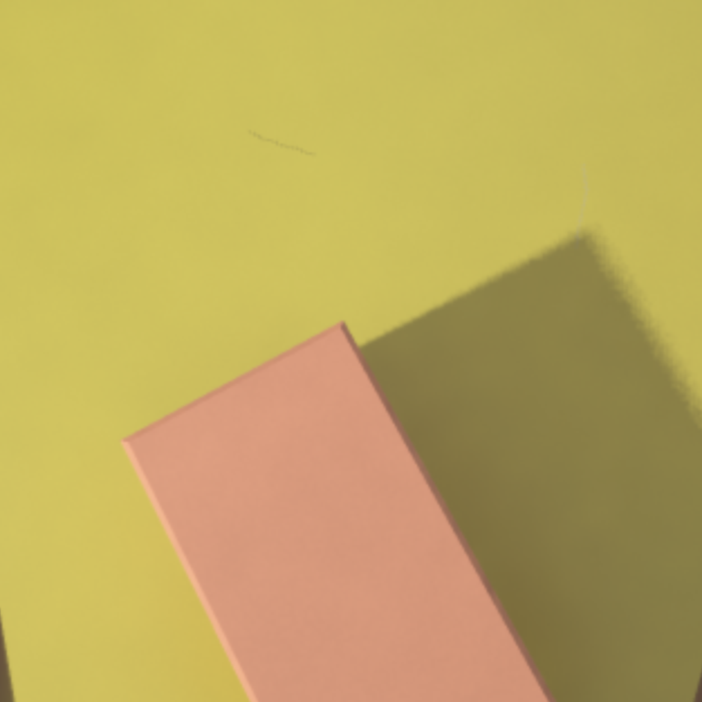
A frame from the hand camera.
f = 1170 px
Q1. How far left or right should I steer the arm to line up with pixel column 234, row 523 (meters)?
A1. 0.012 m left

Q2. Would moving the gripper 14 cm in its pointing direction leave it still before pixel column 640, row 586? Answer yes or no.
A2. no

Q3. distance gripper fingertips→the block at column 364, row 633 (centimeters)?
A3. 6.2 cm

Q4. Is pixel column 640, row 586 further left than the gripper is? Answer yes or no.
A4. no

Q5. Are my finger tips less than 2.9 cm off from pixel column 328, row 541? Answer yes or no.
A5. no

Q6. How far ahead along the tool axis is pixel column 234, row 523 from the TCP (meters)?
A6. 0.056 m

